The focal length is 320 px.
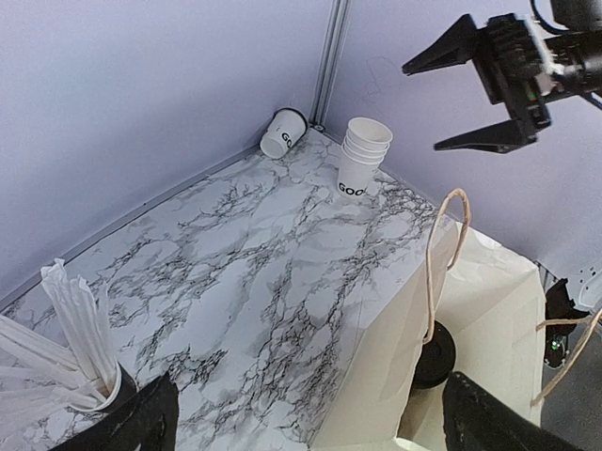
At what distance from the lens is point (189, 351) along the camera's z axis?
1.390ft

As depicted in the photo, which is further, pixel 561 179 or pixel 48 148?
pixel 561 179

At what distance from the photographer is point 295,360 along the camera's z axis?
17.43 inches

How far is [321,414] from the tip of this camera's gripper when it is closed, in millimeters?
363

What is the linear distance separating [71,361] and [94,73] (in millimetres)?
399

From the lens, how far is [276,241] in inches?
22.83

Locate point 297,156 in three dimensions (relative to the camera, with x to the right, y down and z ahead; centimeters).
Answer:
(-2.2, -18.2, 75.2)

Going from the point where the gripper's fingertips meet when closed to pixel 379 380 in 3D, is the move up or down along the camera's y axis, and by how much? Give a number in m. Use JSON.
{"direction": "down", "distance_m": 0.075}

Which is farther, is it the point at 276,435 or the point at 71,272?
the point at 71,272

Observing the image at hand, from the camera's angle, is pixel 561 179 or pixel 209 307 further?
pixel 561 179

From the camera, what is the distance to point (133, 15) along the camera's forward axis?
0.348 metres

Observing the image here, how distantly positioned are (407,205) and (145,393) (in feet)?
2.268

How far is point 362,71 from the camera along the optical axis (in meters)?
0.735

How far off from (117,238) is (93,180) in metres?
0.117

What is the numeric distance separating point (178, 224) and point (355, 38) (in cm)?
60.7

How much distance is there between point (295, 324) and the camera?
0.480 metres

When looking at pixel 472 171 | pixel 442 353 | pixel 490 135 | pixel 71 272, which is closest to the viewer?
pixel 490 135

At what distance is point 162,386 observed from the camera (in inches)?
3.35

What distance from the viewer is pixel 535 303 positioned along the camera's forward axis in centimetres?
25.3

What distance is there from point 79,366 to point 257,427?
242mm

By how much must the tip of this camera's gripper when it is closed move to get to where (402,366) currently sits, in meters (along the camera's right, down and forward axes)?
(0.069, 0.046, 0.119)

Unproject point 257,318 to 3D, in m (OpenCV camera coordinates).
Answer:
(-0.077, 0.135, 0.477)

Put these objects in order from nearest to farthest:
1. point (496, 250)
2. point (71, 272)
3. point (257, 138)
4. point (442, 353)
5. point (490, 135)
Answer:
point (490, 135) < point (496, 250) < point (442, 353) < point (71, 272) < point (257, 138)

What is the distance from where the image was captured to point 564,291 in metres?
0.429

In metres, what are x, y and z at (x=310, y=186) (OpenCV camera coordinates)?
(0.009, -0.099, 0.688)

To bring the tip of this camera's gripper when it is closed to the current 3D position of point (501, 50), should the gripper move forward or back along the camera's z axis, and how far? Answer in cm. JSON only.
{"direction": "forward", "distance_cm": 4.8}

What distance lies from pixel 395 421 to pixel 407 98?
0.712 meters
